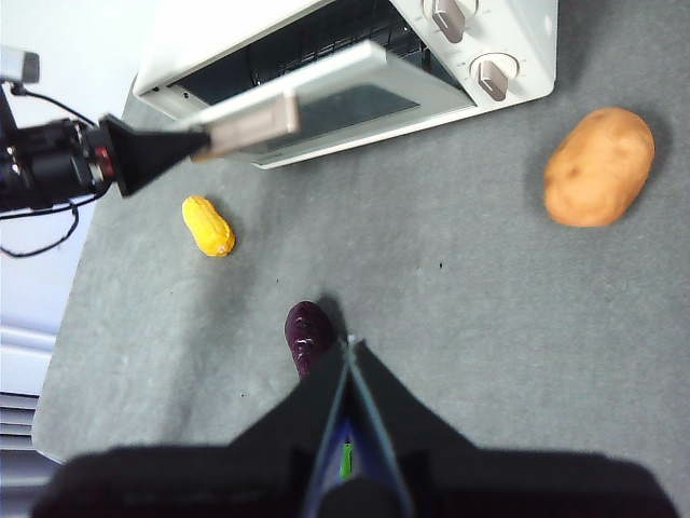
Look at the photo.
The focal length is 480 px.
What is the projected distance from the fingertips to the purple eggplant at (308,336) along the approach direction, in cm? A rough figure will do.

About 30 cm.

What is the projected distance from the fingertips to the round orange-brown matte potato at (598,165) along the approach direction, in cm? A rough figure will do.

About 22 cm.

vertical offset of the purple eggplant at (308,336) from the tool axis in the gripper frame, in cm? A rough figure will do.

Down: 17 cm.

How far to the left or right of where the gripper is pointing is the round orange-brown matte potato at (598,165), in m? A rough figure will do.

Right: 0.17 m.

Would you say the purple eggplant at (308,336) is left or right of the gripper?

Left.

